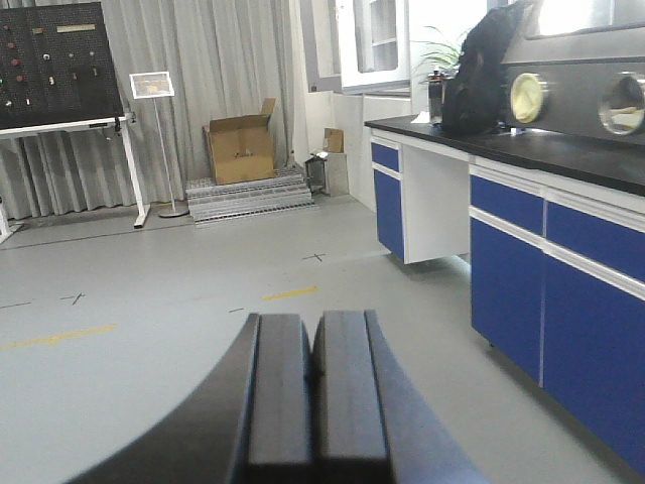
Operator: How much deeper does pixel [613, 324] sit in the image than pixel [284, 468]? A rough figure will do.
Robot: Pixel [613, 324] is 1.1 m farther back.
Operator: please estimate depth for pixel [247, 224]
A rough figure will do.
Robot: The depth is 3.7 m.
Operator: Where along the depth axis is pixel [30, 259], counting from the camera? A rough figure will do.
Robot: About 3.4 m.
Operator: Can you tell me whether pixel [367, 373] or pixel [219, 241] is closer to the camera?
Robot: Pixel [367, 373] is nearer the lens.
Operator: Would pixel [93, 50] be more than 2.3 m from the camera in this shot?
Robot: yes
